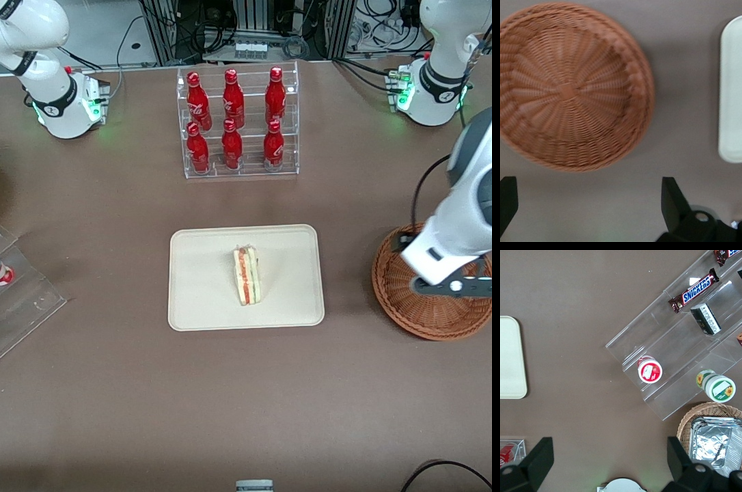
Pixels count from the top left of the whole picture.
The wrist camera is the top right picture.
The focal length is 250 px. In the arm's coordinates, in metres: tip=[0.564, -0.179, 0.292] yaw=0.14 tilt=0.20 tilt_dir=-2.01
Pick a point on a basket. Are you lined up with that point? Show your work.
Basket: pixel (564, 86)
Where the gripper would land: (619, 79)
Gap right in the picture ≈ -0.099 m
Gap up in the picture ≈ -0.014 m
Picture right, in the arm's axes = (cos(yaw), sin(yaw)) = (cos(0.14), sin(0.14)) = (0.990, 0.140)
Picture up, in the arm's axes = (-sin(yaw), cos(yaw)) = (-0.140, 0.990)
Move = gap right × picture right + gap up × picture up = -0.099 × (0.990, 0.140) + (-0.014) × (-0.140, 0.990) = (-0.096, -0.028) m
Goal = tip + move = (0.564, -0.179) + (-0.096, -0.028) = (0.468, -0.207) m
Length of the move = √((-0.096)² + (-0.028)²) = 0.100 m
Lined up (within 0.02 m)? 0.100 ≥ 0.02, so no
